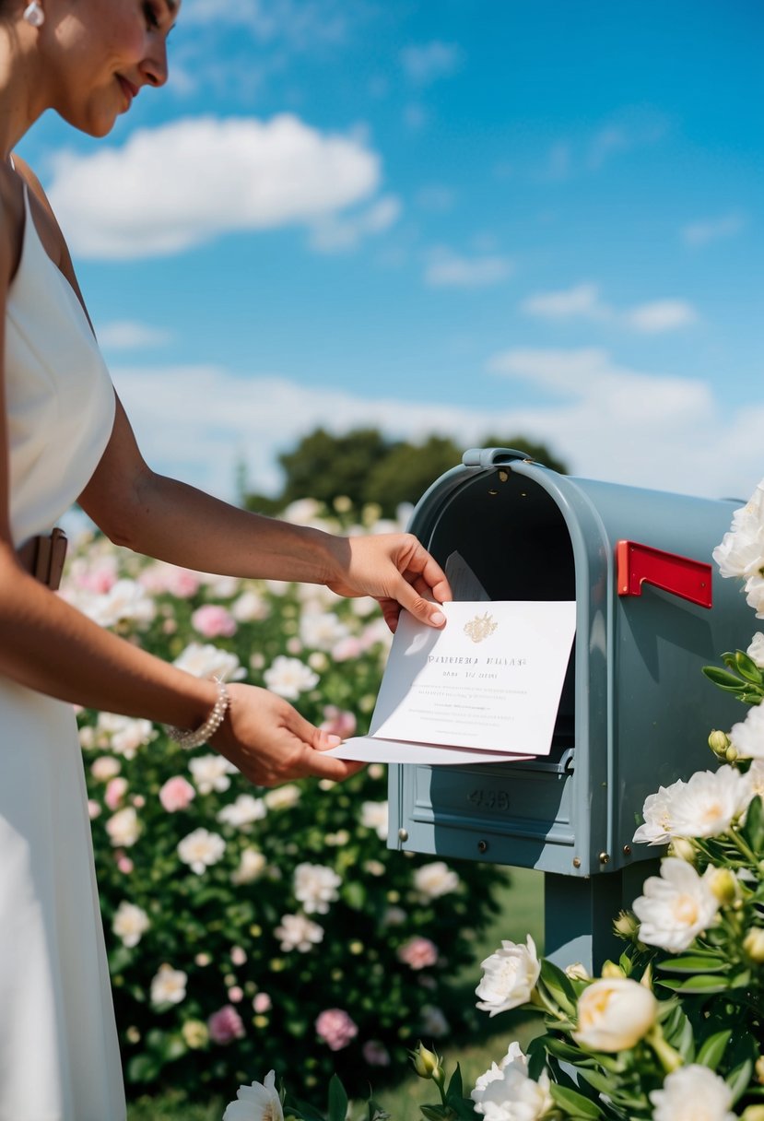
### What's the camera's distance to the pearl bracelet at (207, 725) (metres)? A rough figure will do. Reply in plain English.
Approximately 1.3 m.

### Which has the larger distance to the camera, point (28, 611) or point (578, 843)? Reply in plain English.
I'd go with point (578, 843).

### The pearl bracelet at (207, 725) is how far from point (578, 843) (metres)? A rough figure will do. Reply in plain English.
Straight line: 0.4 m.

